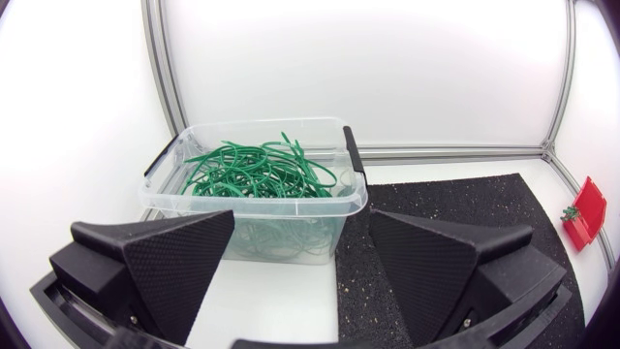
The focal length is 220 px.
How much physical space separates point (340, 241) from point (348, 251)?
0.91 inches

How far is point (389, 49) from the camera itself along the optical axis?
1.343ft

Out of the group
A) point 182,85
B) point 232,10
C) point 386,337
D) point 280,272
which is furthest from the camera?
point 182,85

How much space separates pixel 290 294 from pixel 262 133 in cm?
26.3

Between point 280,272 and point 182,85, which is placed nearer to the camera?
point 280,272

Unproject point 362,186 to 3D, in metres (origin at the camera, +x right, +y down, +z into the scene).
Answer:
(0.064, 0.030, 0.221)

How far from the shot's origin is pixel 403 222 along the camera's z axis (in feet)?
0.25

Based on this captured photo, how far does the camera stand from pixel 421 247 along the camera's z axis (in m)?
0.06

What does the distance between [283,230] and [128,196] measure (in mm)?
330

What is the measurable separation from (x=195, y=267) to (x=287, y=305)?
0.27 m

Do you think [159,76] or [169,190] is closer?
[169,190]

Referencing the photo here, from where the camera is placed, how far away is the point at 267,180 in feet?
0.99

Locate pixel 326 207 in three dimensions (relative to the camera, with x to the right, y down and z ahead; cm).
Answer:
(2.5, 4.8, 20.5)

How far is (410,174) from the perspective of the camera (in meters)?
0.49

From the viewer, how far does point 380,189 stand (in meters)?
0.44

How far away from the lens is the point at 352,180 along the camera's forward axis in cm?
23.7

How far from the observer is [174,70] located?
1.422 feet

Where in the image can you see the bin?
(257,198)
